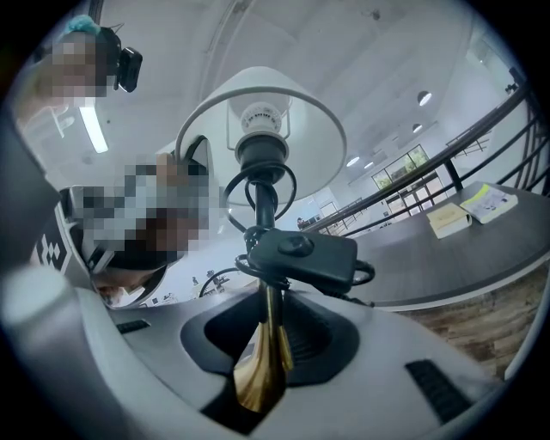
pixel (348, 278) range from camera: 0.07 meters.
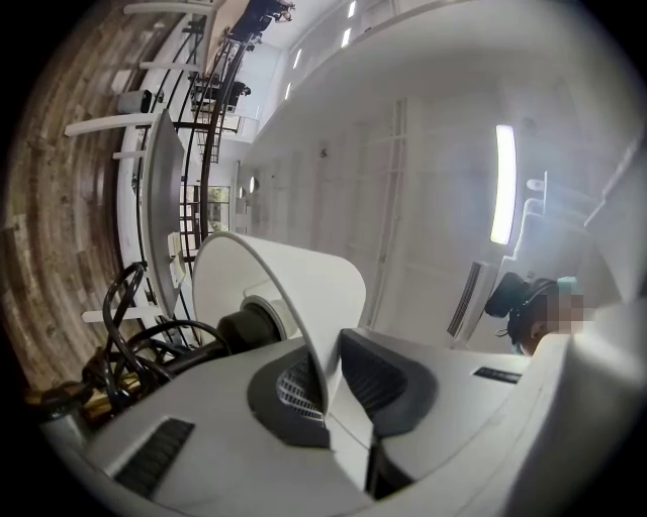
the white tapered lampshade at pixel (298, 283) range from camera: 0.09 meters.
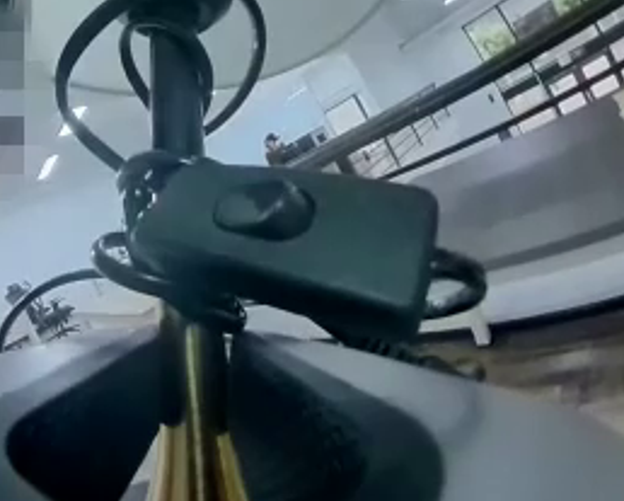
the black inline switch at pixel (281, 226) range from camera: 0.09 meters.
